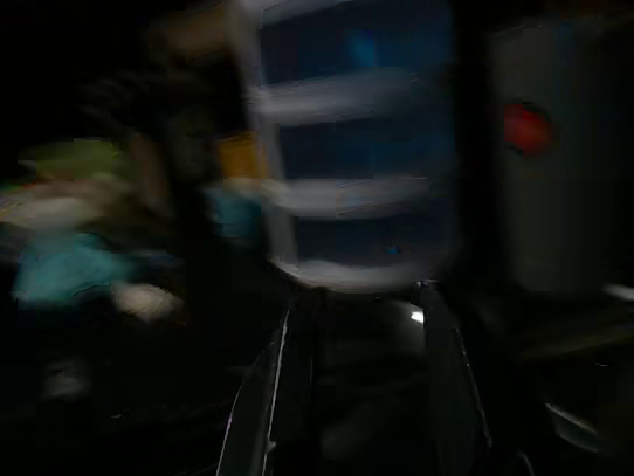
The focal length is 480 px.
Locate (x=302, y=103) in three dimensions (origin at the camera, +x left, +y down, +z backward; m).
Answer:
(0.015, -0.134, -0.464)

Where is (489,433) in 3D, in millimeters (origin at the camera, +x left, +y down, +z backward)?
(-25, 28, -67)

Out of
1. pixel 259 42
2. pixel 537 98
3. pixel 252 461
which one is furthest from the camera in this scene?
pixel 259 42

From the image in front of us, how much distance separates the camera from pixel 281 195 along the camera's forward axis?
0.523m

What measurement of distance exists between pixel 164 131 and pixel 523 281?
0.629 metres

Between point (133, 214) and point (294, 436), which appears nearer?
point (294, 436)

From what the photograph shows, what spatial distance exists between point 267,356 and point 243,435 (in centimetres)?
1.6

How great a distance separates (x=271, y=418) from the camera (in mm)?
72

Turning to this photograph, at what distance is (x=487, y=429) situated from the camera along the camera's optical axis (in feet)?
0.221

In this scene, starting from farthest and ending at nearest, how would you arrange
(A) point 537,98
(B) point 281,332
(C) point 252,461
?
(A) point 537,98 > (B) point 281,332 > (C) point 252,461

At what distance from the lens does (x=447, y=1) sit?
483 mm

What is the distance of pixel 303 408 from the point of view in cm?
7.3

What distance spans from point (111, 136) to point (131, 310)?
389 millimetres

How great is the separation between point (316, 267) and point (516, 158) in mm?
251

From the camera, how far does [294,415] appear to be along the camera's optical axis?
72 mm

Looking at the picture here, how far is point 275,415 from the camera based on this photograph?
0.072m

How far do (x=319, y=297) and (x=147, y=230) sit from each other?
0.802 metres

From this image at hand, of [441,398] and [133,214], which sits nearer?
[441,398]

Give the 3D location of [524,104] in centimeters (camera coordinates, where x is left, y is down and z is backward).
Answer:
(-17.5, -11.3, -38.8)

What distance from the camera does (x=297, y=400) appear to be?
7.4cm

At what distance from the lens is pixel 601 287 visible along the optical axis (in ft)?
1.325

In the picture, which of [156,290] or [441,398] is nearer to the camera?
[441,398]
